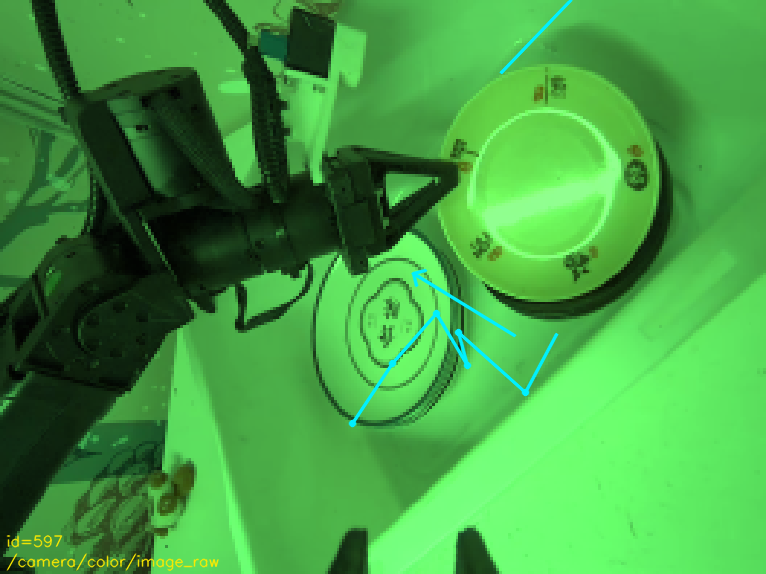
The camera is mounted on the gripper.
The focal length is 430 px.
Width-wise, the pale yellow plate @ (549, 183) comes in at 136 millimetres.
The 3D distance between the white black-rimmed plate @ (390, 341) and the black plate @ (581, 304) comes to 178 millimetres.
